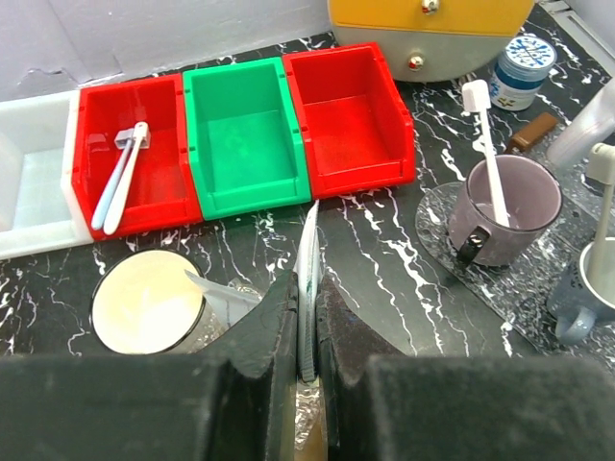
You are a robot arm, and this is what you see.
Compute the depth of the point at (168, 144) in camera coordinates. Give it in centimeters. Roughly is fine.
54 cm.
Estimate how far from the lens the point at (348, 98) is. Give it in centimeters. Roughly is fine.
It's about 57 cm away.
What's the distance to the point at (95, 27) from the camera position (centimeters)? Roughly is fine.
Roughly 56 cm from the viewpoint.
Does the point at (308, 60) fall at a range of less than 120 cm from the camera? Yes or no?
Yes.
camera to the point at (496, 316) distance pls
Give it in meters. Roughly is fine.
Around 0.42 m.
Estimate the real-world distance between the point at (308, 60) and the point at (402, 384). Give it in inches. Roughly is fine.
Roughly 21 in.
